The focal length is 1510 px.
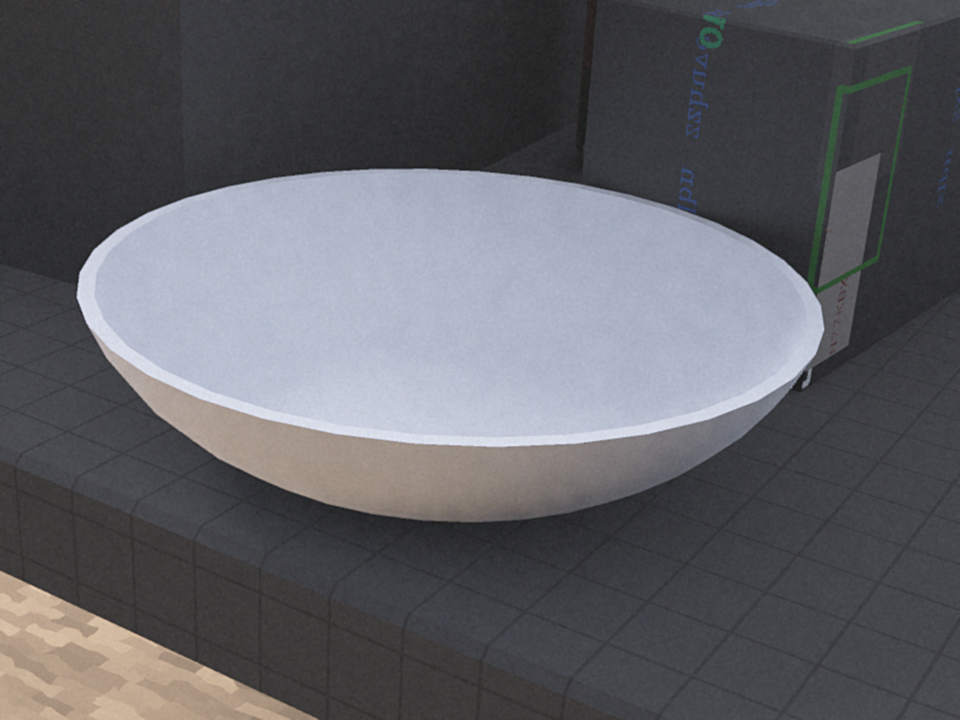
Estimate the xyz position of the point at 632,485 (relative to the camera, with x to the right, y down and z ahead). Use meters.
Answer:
(0.025, 0.021, 0.251)

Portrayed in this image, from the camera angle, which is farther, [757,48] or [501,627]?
[757,48]

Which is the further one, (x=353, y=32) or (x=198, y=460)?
(x=353, y=32)

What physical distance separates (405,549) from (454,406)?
0.051 metres

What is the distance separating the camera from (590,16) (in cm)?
45.9

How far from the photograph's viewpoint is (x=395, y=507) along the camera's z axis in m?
0.248

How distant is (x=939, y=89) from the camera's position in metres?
0.346

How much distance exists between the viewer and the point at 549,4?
492 millimetres

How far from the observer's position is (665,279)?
1.098ft

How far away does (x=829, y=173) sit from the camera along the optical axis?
31.5cm

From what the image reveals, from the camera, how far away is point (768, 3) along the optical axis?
0.340 meters

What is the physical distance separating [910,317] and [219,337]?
17.2cm

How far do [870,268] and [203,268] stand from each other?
15.0 cm

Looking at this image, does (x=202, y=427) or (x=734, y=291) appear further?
(x=734, y=291)

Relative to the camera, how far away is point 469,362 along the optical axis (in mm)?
331

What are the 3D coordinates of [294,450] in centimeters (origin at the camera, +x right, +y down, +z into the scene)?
(-2.9, 1.4, 23.7)

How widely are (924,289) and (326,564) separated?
0.188 metres
